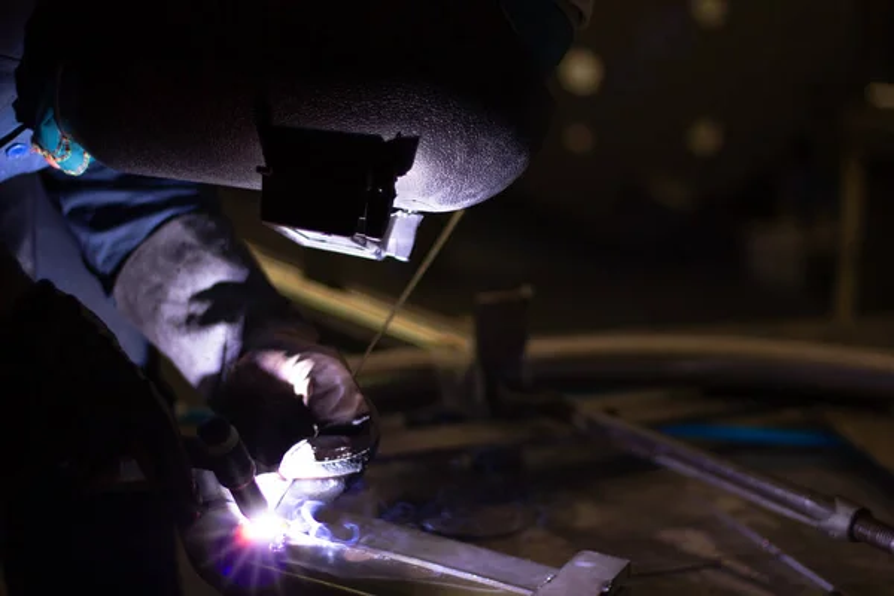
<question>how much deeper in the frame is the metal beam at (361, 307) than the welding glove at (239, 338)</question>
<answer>1.9 ft</answer>
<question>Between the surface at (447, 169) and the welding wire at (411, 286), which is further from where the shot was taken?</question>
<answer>The welding wire at (411, 286)</answer>
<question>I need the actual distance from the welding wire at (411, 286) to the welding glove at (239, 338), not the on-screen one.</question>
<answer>0.6 ft</answer>
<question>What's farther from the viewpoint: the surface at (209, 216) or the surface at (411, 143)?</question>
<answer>The surface at (209, 216)</answer>
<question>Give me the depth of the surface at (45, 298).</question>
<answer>3.8 ft</answer>
